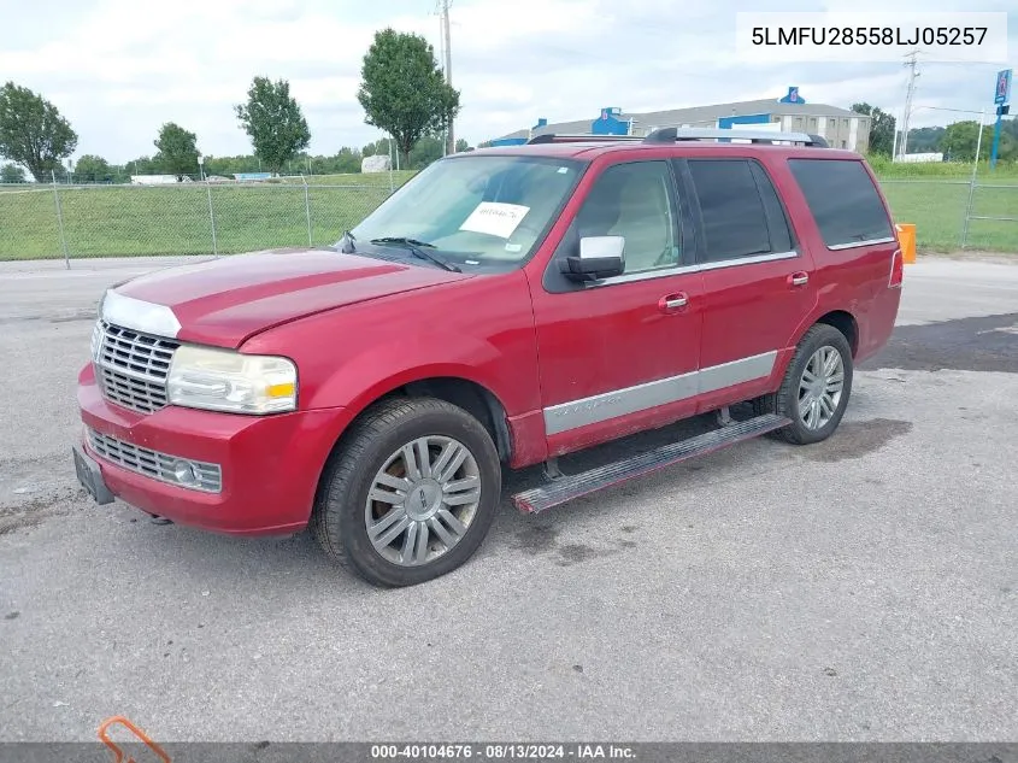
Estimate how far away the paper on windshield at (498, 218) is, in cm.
423.4
